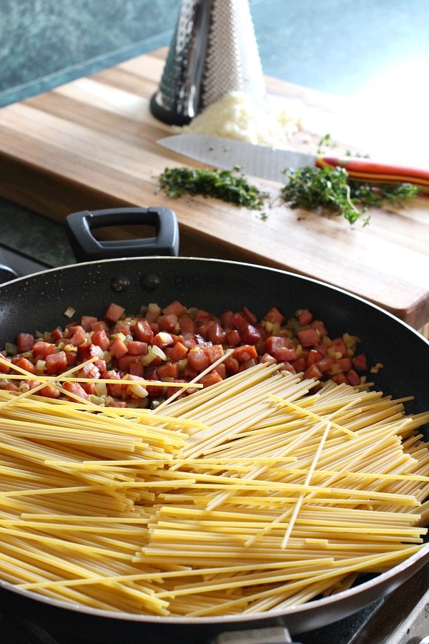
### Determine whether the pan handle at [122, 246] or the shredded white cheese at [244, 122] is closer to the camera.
I'd say the pan handle.

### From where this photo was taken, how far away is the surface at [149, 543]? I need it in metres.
That's 0.710 m.

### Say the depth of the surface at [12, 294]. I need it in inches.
I'd say 34.4 in.

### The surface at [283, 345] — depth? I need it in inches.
About 34.5 in.

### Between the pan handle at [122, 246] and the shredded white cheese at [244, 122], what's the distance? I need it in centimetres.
Just about 25.6 cm.

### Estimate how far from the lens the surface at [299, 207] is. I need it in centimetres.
Maybe 103.7 cm.

